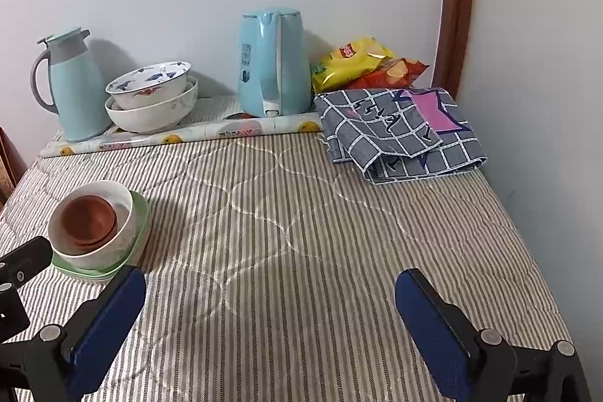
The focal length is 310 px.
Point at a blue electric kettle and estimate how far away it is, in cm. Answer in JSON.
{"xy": [274, 86], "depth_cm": 49.3}
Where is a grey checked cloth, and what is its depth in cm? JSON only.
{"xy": [405, 134], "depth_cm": 47.7}
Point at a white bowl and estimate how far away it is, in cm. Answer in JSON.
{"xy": [115, 192], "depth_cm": 36.0}
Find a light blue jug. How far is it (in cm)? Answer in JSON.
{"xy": [79, 95], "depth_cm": 53.3}
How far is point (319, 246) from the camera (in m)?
0.369
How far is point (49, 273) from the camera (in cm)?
34.0
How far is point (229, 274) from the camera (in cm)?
34.5
